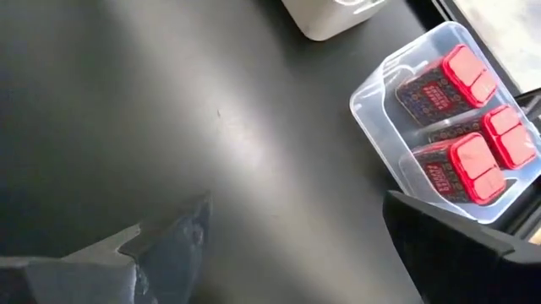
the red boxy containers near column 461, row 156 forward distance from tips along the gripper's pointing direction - 155 mm
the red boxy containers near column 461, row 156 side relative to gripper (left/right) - right
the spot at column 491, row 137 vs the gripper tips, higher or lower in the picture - higher
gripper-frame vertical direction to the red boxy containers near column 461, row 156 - down
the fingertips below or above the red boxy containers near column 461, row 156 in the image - below
